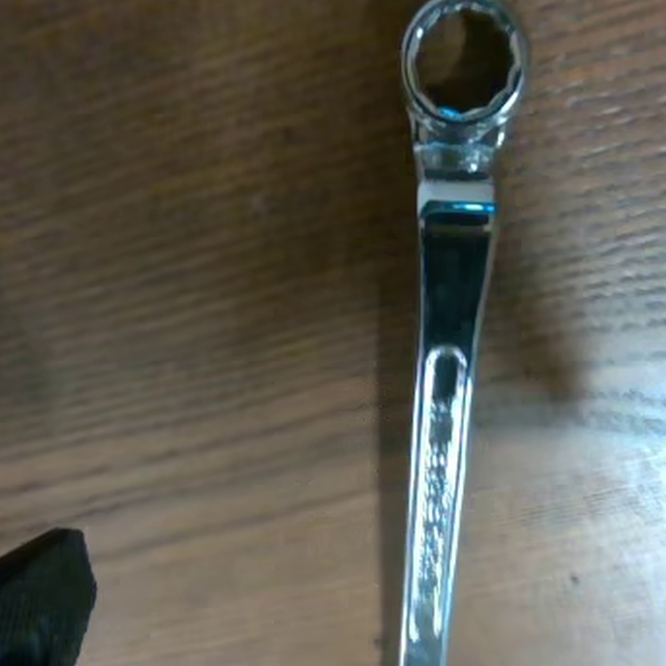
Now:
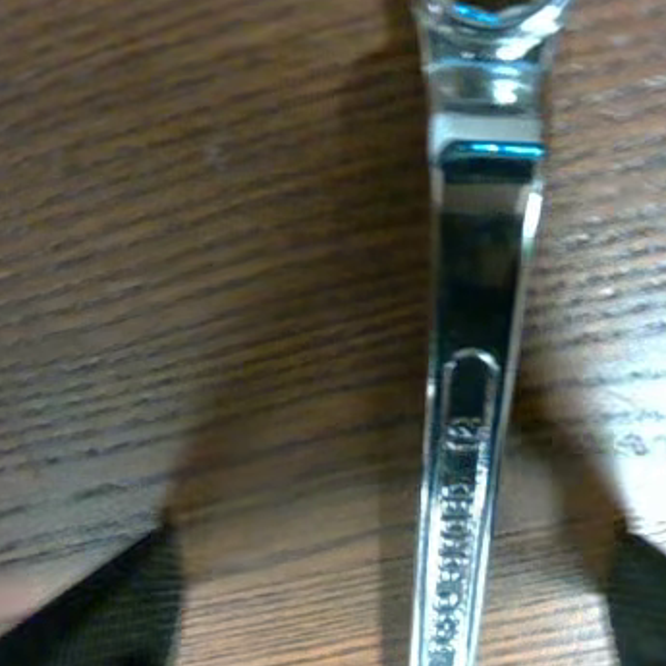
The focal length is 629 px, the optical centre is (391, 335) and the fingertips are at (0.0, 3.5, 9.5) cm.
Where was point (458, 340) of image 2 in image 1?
[439, 341]
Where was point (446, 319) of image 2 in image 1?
[430, 326]
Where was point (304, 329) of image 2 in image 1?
[323, 331]
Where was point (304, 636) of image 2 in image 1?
[323, 571]
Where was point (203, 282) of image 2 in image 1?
[246, 298]
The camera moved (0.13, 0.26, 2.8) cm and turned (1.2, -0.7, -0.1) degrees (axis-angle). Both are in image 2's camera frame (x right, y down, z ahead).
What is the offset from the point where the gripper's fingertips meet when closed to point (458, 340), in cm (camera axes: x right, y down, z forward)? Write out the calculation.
In image 1: (439, 341)
Lens distortion: small
Corrected for the turn = (439, 341) rotated by (-1.2, 0.7, 0.1) degrees = (447, 354)
Shift in y = 354 - 340 = 14 px
Pixels from centre = 354 - 335 = 19 px
Depth = (focal length * move down - pixels from centre * move ahead) / shift = (629 * 0.26 - 19 * 2.8) / 14 = (163.54 - 53.2) / 14 = 110.34 / 14 = 7.9 cm
Right of the camera = (x - centre x) * depth / focal length = (458 - 391) * 7.9 / 629 = 0.8 cm
Down from the camera = (y - centre y) * depth / focal length = (340 - 335) * 7.9 / 629 = 0.1 cm
Offset = (right, down, depth) - fingertips = (0.8, 0.1, 7.9) - (0.0, 3.5, 9.5) = (0.8, -3.4, -1.6) cm
Between the fingers? no
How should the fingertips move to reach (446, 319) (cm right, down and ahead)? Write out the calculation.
In image 1: (430, 326)
Lens distortion: small
Corrected for the turn = (430, 326) rotated by (-1.2, 0.7, 0.1) degrees = (438, 339)
Shift in y = 339 - 319 = 20 px
Pixels from centre = 339 - 335 = 4 px
Depth = (focal length * move down - pixels from centre * move ahead) / shift = (629 * 0.26 - 4 * 2.8) / 20 = (163.54 - 11.2) / 20 = 152.34 / 20 = 7.6 cm
Right of the camera = (x - centre x) * depth / focal length = (446 - 391) * 7.6 / 629 = 0.7 cm
Down from the camera = (y - centre y) * depth / focal length = (319 - 335) * 7.6 / 629 = -0.2 cm
Offset = (right, down, depth) - fingertips = (0.7, -0.2, 7.6) - (0.0, 3.5, 9.5) = (0.7, -3.7, -1.9) cm
Between the fingers? no
